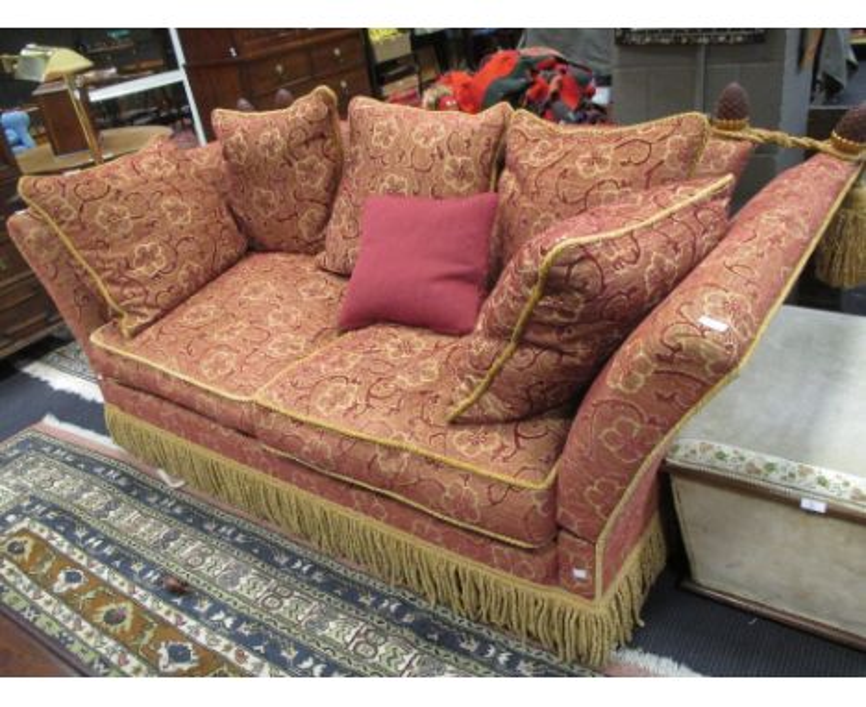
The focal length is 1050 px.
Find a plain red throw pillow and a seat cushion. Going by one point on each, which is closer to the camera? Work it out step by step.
Plain red throw pillow: pixel (420, 263), depth ≈ 275.8 cm
Seat cushion: pixel (411, 435), depth ≈ 246.0 cm
Depths: 246.0 < 275.8
Answer: seat cushion
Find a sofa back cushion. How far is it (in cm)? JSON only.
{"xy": [583, 298], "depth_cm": 209.4}
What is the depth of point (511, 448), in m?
2.35
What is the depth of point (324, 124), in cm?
322.1
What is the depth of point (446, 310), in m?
2.75
